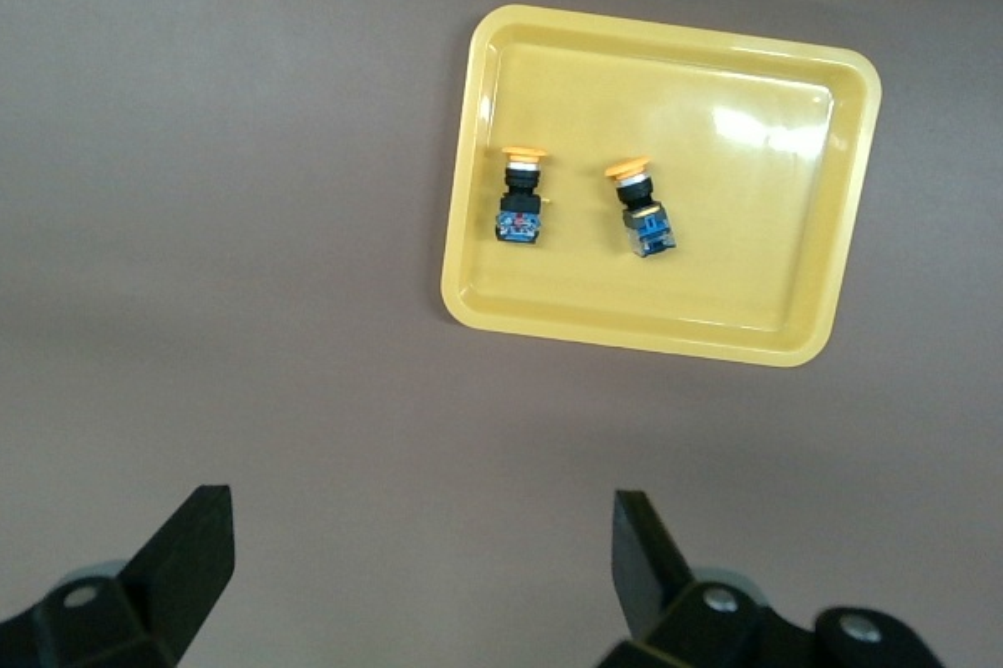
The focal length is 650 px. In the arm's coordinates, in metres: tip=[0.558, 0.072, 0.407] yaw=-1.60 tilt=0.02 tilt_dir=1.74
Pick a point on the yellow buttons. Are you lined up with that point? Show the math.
Yellow buttons: pixel (519, 198)
Where the gripper would land: (464, 282)
Error right in the image ≈ 0.046 m
Error up in the image ≈ 0.072 m
Image right, in the arm's axes = (cos(yaw), sin(yaw)) = (cos(-1.60), sin(-1.60)) = (-0.029, -1.000)
Image up, in the arm's axes = (-sin(yaw), cos(yaw)) = (1.000, -0.029)
Move = error right · image right + error up · image up = 0.046 · (-0.029, -1.000) + 0.072 · (1.000, -0.029) = (0.071, -0.048) m
Target = tip + move = (0.558, 0.072) + (0.071, -0.048) = (0.629, 0.024) m
Length of the move = √(0.071² + (-0.048)²) = 0.086 m
Lined up (within 0.02 m)? 0.086 ≥ 0.02, so no
